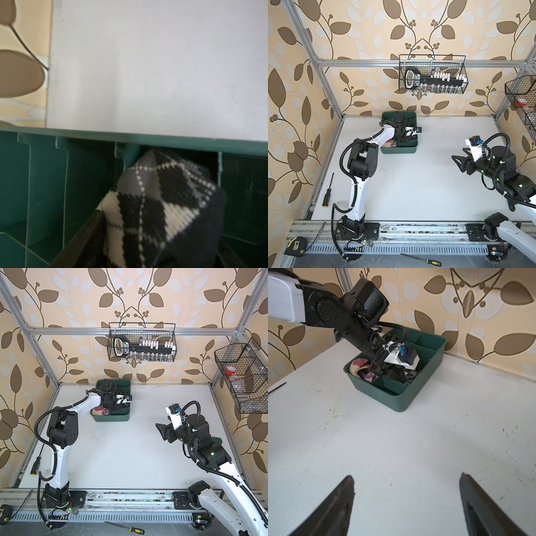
Moving straight along its axis, the tool tip reaches the level of the green tray near 3,185 after 7.1 cm.
The off-center distance of the green tray near 3,185 from the gripper centerline is 16.6 cm to the left.
